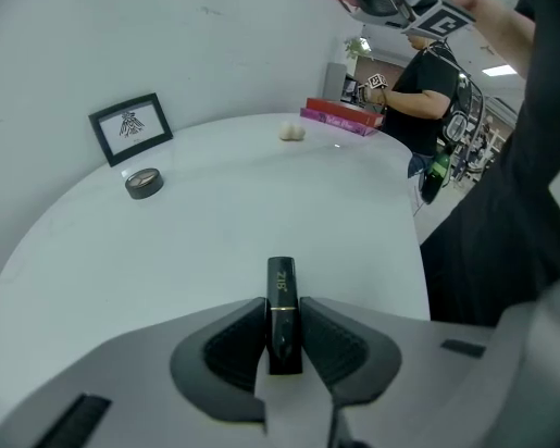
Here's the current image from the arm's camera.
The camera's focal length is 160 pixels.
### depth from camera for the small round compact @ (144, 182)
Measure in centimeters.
16.8 cm

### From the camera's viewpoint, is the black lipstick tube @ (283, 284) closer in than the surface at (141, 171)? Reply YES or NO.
YES

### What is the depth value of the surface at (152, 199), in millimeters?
173 mm

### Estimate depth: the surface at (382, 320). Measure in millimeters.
69 mm

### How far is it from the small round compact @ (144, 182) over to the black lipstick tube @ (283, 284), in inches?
8.1 in

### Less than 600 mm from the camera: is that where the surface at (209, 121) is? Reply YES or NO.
YES

